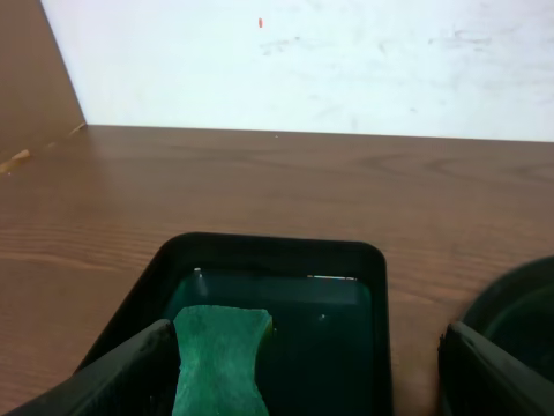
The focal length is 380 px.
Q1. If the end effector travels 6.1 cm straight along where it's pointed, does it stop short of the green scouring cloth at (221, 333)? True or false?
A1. true

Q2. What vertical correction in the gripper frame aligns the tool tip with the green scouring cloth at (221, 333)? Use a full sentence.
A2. The TCP, moving up or down in the gripper's frame to center on the green scouring cloth at (221, 333), needs to go 0.116 m down.

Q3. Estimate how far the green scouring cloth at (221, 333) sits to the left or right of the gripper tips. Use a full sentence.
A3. The TCP must translate sideways to align with the green scouring cloth at (221, 333), by 0.060 m left.

